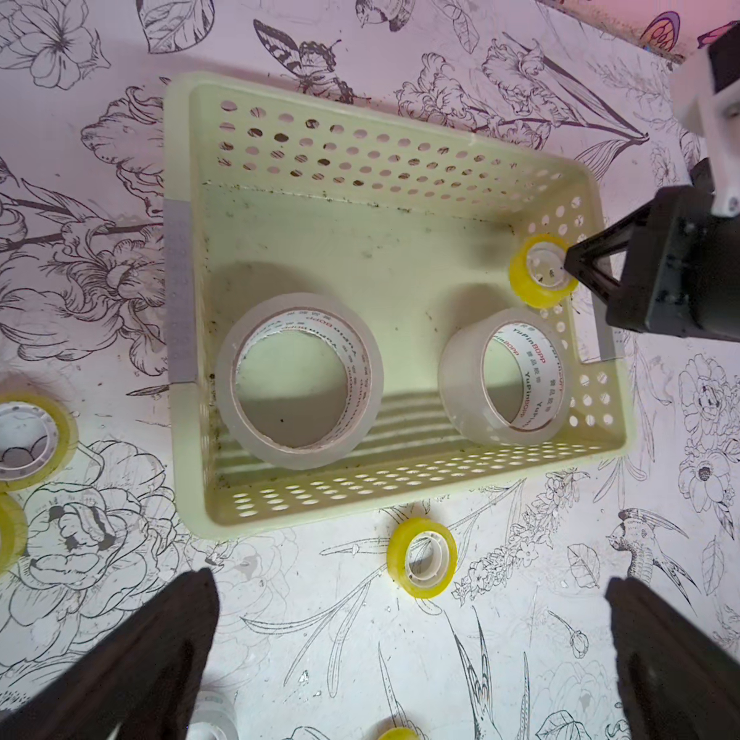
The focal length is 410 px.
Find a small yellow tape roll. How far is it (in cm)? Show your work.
Pixel: (425, 543)
Opposite edges: (389, 542), (454, 574)
Span in the image = sqrt((454 - 389)^2 + (574 - 542)^2) = 72 px
Physical span ≈ 5.3 cm
Distance from the camera = focal length * physical span / span in the image = 410 * 5.3 / 72 = 30.2 cm
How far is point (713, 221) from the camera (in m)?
0.20
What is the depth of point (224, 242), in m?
0.28
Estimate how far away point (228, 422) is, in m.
0.22
